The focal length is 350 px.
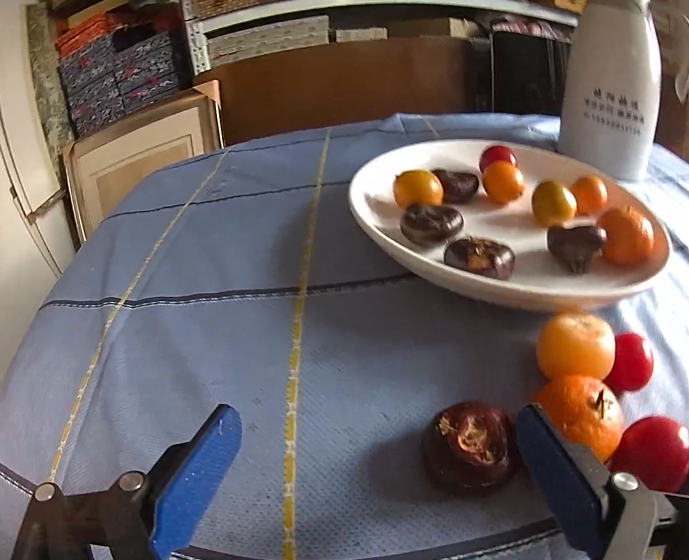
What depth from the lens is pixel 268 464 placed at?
0.458 ft

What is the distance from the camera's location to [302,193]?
0.347 metres

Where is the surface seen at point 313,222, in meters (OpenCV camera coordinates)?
(-0.027, -0.050, 0.299)

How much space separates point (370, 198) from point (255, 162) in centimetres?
25.0

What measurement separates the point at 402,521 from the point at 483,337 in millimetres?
107

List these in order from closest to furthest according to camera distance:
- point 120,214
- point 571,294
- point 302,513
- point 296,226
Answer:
point 302,513, point 571,294, point 296,226, point 120,214

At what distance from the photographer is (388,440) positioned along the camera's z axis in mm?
143

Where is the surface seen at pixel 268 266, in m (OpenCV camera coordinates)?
(-0.056, -0.011, 0.257)

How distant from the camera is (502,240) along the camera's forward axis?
239mm

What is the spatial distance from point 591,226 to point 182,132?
1128mm

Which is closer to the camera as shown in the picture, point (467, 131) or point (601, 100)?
point (601, 100)

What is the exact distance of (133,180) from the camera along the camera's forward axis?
1008 millimetres

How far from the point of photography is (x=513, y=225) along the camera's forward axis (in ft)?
0.829

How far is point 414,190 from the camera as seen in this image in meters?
0.251

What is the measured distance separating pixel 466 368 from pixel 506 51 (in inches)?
43.85

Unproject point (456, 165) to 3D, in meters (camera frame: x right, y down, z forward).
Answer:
(0.112, -0.119, 0.334)

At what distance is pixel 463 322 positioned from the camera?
0.191 meters

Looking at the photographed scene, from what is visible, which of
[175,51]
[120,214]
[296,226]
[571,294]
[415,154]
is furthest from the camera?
[175,51]

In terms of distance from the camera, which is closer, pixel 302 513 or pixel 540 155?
pixel 302 513

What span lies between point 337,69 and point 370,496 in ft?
3.684

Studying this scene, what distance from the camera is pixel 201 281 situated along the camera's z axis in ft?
0.831

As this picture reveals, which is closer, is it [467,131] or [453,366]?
[453,366]

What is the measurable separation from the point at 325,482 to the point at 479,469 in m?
0.064
